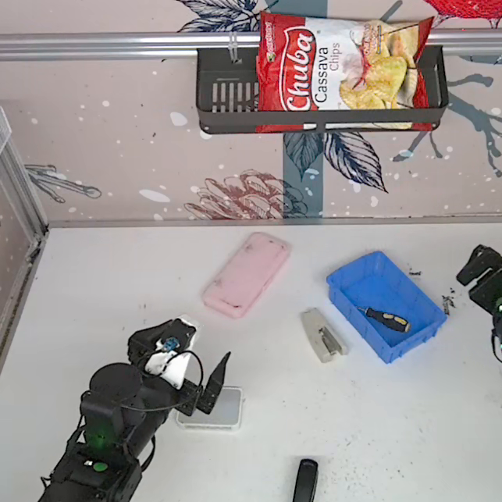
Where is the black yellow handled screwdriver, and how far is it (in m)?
(397, 322), 1.036 m
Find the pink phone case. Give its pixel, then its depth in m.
(233, 289), 1.099 m
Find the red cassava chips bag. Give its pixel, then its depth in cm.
(307, 62), 89.1 cm
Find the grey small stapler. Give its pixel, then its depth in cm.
(325, 344), 100.2 cm
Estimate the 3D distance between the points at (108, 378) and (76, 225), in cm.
70.5
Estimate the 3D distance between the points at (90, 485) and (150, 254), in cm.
65.3
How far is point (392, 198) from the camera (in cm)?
124.2
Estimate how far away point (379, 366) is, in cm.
101.4
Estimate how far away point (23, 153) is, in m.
1.131
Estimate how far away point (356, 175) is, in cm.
120.1
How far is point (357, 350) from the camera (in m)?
1.032
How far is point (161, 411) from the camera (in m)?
0.712
